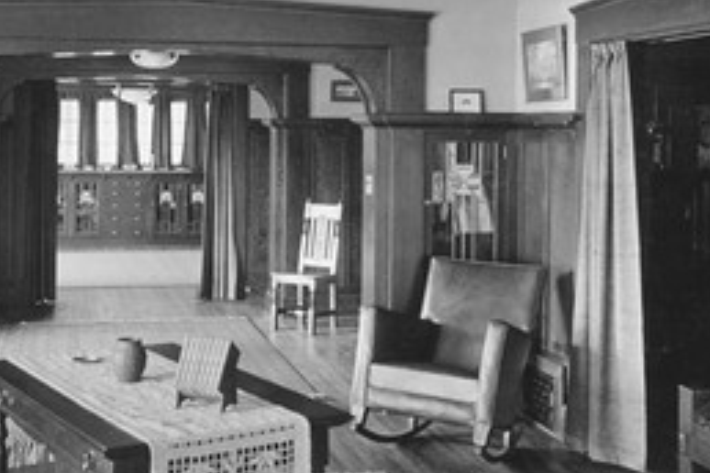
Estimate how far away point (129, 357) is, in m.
3.39
